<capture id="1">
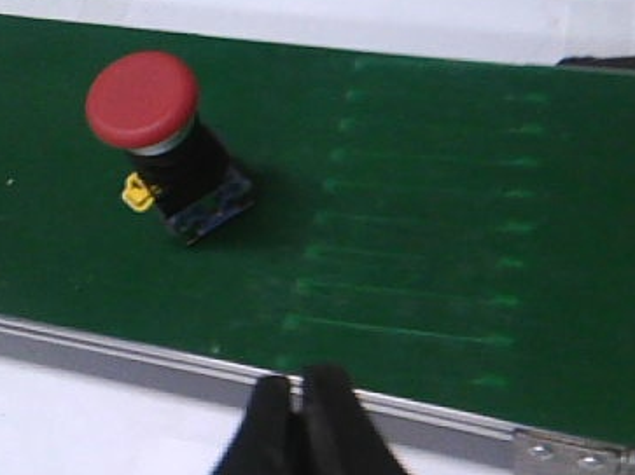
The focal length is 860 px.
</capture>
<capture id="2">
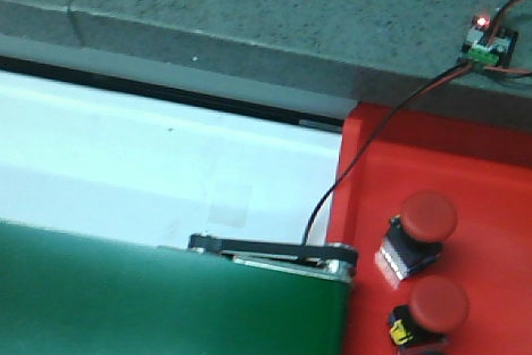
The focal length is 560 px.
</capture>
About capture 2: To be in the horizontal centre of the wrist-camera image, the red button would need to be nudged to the left.
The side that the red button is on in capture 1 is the left.
